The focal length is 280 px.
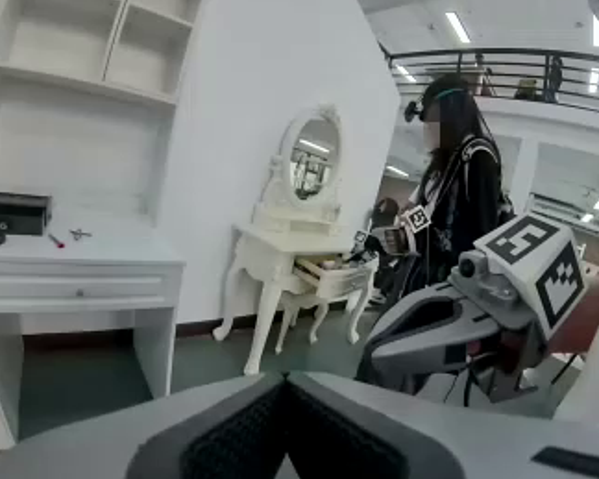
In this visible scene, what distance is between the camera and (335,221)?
6.528 ft

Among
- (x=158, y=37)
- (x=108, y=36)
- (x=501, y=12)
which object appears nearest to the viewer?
(x=108, y=36)

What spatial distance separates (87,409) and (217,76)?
1642 millimetres

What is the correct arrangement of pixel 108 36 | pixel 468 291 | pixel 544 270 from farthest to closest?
pixel 108 36 → pixel 468 291 → pixel 544 270

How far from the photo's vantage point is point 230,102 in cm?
131.7

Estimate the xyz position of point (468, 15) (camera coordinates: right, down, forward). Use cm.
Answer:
(266.8, -346.0, 328.1)

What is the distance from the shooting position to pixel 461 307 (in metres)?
0.213

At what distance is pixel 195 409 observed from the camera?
0.241ft

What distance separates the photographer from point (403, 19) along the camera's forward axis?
395.5cm

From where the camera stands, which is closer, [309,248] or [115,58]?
[115,58]

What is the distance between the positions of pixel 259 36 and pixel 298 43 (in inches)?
10.82

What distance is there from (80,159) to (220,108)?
70.5 cm

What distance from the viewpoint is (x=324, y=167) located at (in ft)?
6.246

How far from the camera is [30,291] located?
0.531m

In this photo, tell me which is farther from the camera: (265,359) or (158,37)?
(265,359)

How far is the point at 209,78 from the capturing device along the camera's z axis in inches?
47.23

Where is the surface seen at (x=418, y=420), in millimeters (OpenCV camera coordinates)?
(35, 52, 69)

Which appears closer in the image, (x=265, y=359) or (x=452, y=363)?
(x=452, y=363)

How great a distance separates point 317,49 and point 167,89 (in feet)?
3.395

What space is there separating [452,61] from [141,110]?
4.534 metres

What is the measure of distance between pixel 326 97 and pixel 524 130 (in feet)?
9.480

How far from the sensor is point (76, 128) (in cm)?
91.4

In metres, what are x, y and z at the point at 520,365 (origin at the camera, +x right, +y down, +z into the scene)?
(0.186, 0.105, 0.190)
